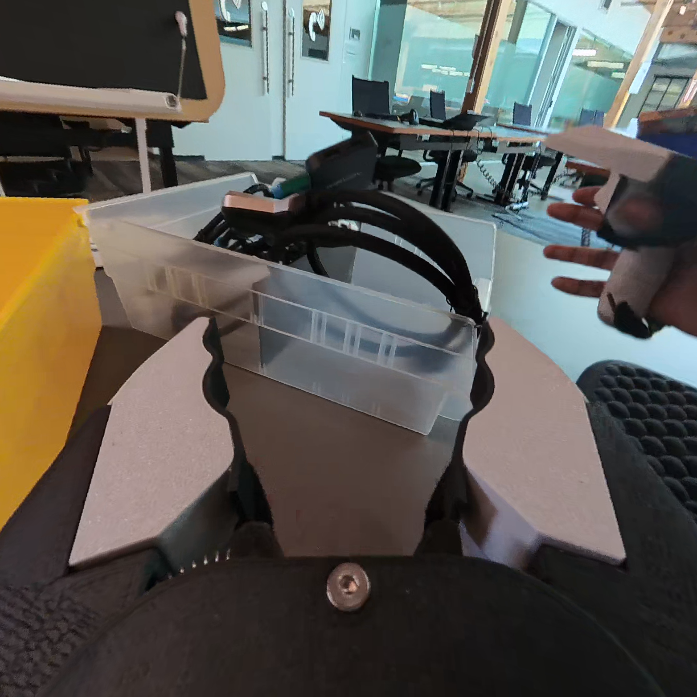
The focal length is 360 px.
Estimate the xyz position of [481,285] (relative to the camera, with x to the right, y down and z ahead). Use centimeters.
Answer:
(12.1, -5.8, 32.1)

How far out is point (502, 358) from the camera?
10.0 centimetres

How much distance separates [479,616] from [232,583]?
0.109 ft

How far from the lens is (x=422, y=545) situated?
2.52 inches

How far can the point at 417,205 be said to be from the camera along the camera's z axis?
1.724ft

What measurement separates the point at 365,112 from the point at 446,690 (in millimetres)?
3326

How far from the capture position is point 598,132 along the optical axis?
0.18 meters

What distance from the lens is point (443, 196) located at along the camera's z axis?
3.42 m

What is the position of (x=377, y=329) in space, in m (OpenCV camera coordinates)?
(0.018, -0.012, 0.211)

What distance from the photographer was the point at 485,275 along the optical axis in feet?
1.12

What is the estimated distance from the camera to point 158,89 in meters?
0.39

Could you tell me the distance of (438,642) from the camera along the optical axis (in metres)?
0.04

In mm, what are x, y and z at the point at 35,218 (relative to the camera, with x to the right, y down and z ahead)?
(-230, -97, 265)

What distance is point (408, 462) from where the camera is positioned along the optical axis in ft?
0.76

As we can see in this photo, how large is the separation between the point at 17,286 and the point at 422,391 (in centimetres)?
32.2

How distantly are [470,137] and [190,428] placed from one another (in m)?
3.22

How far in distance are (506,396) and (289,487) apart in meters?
0.16

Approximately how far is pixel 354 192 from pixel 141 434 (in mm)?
161
